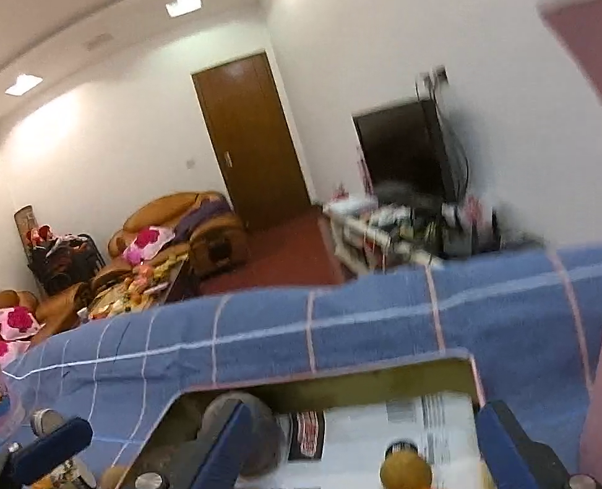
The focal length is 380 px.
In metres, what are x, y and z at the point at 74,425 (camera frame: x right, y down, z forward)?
(-0.126, 0.088, 0.160)

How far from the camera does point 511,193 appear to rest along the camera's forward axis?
1.23m

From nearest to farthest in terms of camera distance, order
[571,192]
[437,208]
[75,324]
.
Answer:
[571,192]
[437,208]
[75,324]

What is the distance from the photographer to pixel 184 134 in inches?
162.60

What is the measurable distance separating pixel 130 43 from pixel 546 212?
4562 mm

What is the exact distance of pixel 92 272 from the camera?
3.75 meters

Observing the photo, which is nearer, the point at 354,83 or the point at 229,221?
the point at 354,83

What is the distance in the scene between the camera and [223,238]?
11.040 feet

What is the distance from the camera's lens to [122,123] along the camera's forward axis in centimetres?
394.4

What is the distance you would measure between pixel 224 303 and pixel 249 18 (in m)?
4.66

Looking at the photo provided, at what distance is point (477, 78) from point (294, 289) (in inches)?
49.95

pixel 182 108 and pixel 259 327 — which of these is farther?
pixel 182 108

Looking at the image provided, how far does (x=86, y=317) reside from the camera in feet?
5.73

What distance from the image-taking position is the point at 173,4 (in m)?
3.28

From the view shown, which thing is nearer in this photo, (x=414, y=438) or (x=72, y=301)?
(x=414, y=438)

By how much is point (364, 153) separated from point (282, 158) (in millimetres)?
2490

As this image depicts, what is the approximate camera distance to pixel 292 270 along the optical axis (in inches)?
117.37

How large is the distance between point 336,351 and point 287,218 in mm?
4362

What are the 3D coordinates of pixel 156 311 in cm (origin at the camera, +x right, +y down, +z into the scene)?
(-15.1, 6.3, 37.1)

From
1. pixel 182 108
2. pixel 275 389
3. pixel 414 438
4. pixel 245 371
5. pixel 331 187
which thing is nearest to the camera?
pixel 414 438

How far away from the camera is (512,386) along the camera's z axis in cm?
19.0

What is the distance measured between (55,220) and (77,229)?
0.35 m

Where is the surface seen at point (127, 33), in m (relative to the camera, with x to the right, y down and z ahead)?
(-1.996, -2.399, 3.458)
